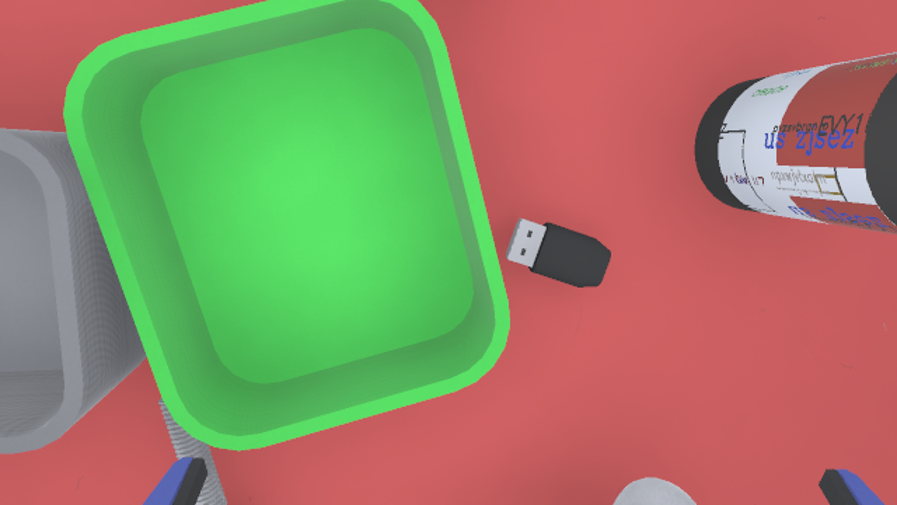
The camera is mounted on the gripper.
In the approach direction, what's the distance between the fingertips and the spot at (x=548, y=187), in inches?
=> about 4.5 inches
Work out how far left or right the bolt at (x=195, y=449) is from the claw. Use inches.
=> left: 3.5 inches
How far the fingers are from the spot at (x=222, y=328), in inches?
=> about 4.8 inches
